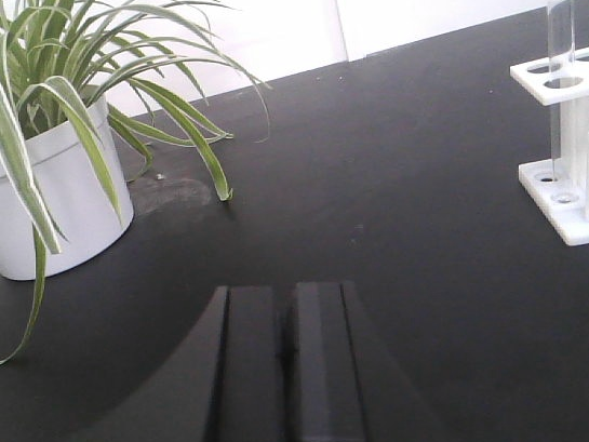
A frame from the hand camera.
- Which object lies further away from the lens, the surface at column 30, row 129 or the surface at column 177, row 81?
A) the surface at column 30, row 129
B) the surface at column 177, row 81
- B)
- How far is the surface at column 406, row 168 located from the surface at column 240, row 155?
A) 21 centimeters
B) 44 centimeters
- A)
- Which is the more distant of the surface at column 406, row 168 and the surface at column 317, row 90?
A) the surface at column 317, row 90
B) the surface at column 406, row 168
- A)
- For this image, is the camera closer to the surface at column 130, row 417 or not, when compared with the surface at column 240, row 155?
A) Yes
B) No
- A)
- How far is the surface at column 402, row 175 from where the picture was taken?
A) 25 centimeters
B) 48 centimeters
- B)
- How far from the surface at column 177, row 81 is the surface at column 130, row 417?
A) 43 centimeters
B) 82 centimeters
- B)
- What is the distance between the surface at column 30, row 129 and the surface at column 317, row 90, measured point to point?
A) 43 centimeters
B) 30 centimeters
- A)
